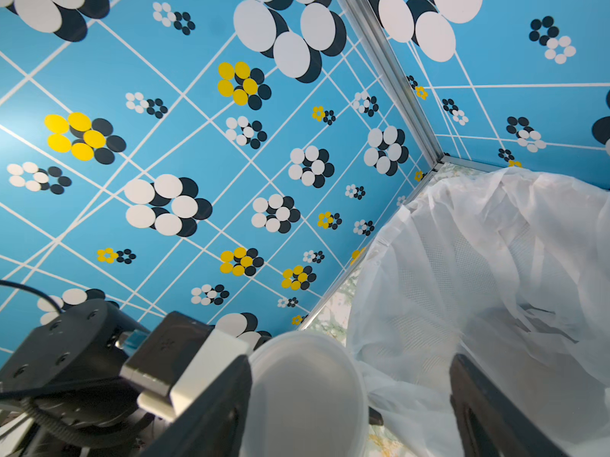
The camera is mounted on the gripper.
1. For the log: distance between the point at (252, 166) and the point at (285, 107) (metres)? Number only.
0.139
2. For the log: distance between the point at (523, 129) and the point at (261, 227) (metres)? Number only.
0.581
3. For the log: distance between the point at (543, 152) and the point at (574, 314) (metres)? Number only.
0.303
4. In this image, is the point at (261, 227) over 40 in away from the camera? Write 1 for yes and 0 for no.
0
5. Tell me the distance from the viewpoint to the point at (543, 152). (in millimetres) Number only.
415
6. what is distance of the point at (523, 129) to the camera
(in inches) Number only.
16.5
